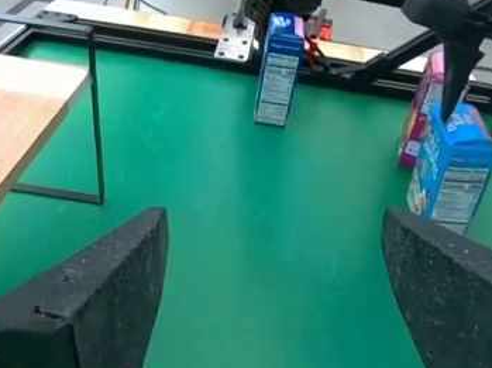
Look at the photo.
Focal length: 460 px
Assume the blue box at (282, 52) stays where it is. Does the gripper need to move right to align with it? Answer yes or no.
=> yes
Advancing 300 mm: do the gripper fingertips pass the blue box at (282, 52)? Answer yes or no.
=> no
